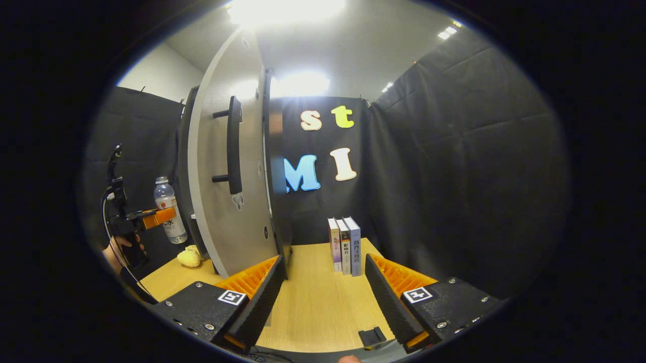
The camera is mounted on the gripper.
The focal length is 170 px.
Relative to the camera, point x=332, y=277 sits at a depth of 52 centimeters.
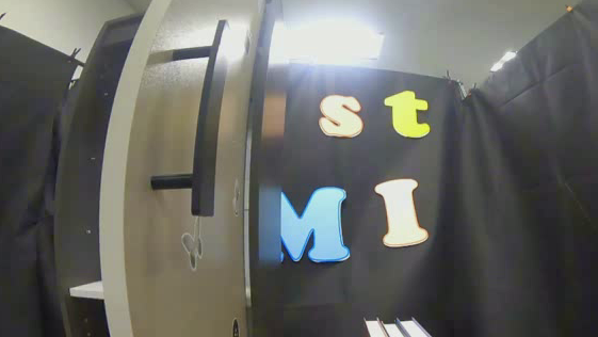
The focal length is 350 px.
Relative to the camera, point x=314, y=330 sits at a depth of 102 centimeters.
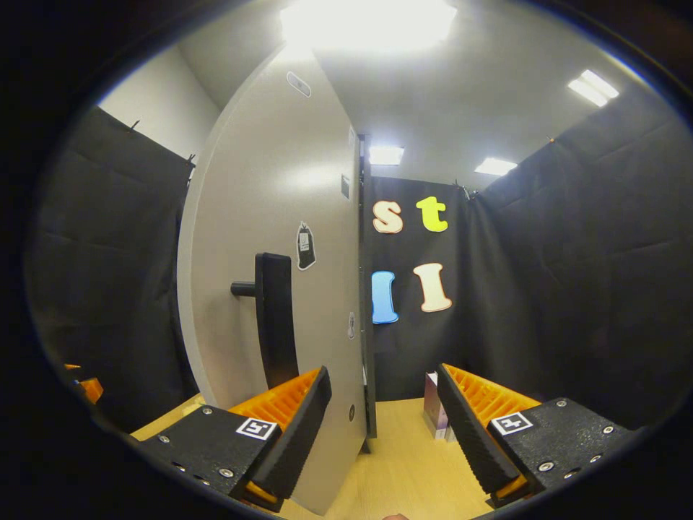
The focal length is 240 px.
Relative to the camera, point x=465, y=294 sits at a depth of 110 centimeters.
